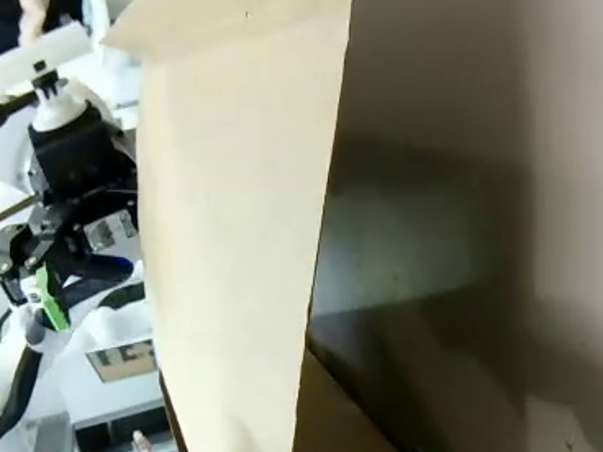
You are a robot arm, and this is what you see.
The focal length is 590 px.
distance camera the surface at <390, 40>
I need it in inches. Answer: 7.1 inches
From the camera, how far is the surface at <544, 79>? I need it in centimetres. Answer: 12.2 centimetres
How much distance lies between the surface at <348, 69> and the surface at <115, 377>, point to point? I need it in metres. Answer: 3.000 metres
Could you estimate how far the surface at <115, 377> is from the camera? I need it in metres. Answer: 2.927 metres
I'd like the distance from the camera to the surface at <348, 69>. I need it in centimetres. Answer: 21.7 centimetres
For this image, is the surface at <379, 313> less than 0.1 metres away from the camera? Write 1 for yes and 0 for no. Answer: 0
